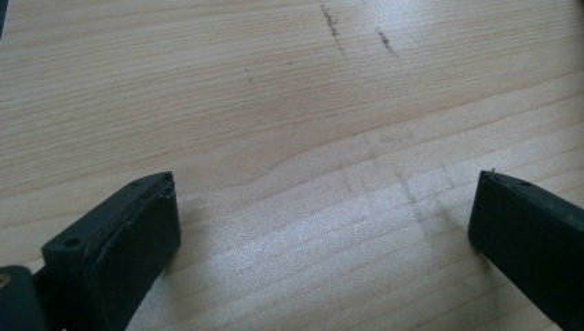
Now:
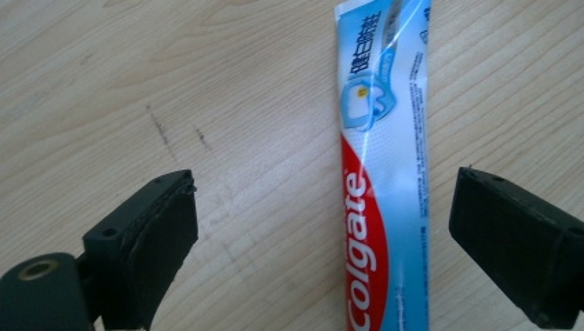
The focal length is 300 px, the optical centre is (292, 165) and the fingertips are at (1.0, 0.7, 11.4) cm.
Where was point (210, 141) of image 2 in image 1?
[396, 48]
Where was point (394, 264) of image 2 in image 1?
out of view
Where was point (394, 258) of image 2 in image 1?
out of view
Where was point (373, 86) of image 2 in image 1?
out of view
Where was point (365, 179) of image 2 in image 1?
out of view
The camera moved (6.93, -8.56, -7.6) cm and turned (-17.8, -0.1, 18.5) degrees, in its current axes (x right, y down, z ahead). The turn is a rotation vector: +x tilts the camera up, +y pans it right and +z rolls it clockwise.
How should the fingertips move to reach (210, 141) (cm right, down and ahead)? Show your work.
Match in image 1: (396, 48)
Lens distortion: small
Without the rotation = (396, 48) rotated by (17.8, 0.1, -18.5) degrees = (350, -114)
Shift in y = -114 - 141 = -255 px
Pixels from centre = -114 - 165 = -279 px
Depth = (focal length · move down - pixels from centre · move ahead) / shift = (300 · (-8.56) - (-279) · (-7.6)) / (-255) = (-2568 - 2120.4) / (-255) = -4688.4 / (-255) = 18.4 cm
Right of the camera = (x - centre x) · depth / focal length = (210 - 292) · 18.4 / 300 = -5.0 cm
Down from the camera = (y - centre y) · depth / focal length = (141 - 165) · 18.4 / 300 = -1.5 cm
Offset = (right, down, depth) - fingertips = (-5.0, -1.5, 18.4) - (1.0, 0.7, 11.4) = (-6.0, -2.2, 7.0) cm
Between the fingers? no
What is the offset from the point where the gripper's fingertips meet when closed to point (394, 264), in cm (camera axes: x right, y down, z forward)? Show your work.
Match in image 1: out of view, so can't triangulate
Depth by eye ≈ 13.5 cm
Right of the camera = (x - centre x) · depth / focal length = (394 - 292) · 13.5 / 300 = 4.6 cm
Down from the camera = (y - centre y) · depth / focal length = (264 - 165) · 13.5 / 300 = 4.5 cm
Offset = (right, down, depth) - fingertips = (4.6, 4.5, 13.5) - (1.0, 0.7, 11.4) = (3.6, 3.8, 2.1) cm
Between the fingers? no
